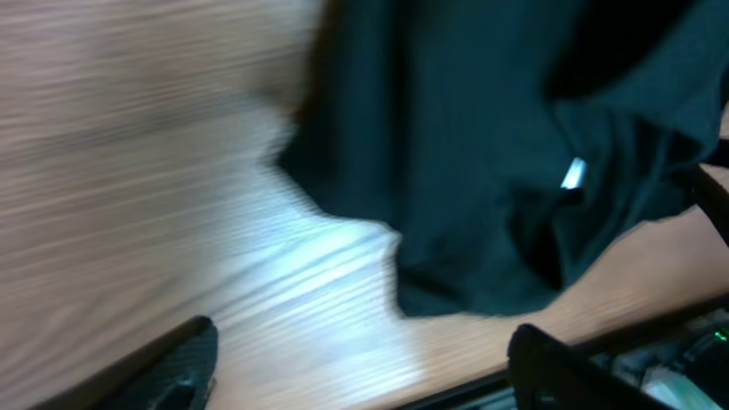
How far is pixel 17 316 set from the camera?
21.0cm

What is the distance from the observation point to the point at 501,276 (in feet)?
0.824

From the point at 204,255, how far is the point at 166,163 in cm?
6.0

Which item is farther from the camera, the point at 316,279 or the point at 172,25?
the point at 316,279

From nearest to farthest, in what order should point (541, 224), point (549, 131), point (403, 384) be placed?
1. point (549, 131)
2. point (541, 224)
3. point (403, 384)

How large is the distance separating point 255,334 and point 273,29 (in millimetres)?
195

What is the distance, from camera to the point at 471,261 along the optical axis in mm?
244

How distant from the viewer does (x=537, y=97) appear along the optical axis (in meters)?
0.210

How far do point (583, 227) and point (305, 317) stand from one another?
0.648ft

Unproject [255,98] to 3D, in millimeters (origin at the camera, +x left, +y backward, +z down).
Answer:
(55, -183, -53)

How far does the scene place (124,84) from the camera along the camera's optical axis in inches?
6.59

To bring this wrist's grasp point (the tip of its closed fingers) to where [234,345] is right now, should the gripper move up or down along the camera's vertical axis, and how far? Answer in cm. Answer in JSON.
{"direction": "down", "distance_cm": 6.4}

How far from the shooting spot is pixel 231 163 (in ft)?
0.643

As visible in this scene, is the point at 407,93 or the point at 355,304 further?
the point at 355,304

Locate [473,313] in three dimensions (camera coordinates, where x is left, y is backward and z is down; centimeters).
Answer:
(-8.0, -27.7, 8.1)

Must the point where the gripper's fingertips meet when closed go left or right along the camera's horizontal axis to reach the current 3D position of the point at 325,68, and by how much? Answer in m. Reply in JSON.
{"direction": "left", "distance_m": 0.019}

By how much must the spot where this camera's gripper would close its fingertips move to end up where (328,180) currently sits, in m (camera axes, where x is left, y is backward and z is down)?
(0.019, -0.106, -0.048)

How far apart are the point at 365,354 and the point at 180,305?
0.142m

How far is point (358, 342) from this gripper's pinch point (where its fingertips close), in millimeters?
202

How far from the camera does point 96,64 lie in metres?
0.161

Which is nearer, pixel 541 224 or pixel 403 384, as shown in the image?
pixel 541 224

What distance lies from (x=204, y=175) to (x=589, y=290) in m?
0.318

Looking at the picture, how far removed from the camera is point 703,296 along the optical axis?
1.200 feet

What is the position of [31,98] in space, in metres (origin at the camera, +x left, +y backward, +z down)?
(0.148, -0.162, -0.048)

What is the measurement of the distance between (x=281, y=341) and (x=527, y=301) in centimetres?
18.1

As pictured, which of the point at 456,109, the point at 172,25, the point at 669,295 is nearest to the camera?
the point at 172,25

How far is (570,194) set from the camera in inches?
9.41
